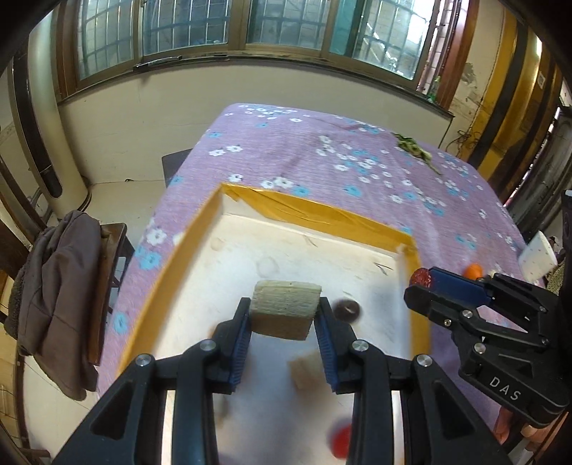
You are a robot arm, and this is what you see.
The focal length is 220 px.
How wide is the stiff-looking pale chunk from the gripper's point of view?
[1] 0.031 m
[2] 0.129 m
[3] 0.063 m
[1]

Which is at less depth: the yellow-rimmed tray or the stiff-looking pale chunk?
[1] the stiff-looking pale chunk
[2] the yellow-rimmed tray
[1]

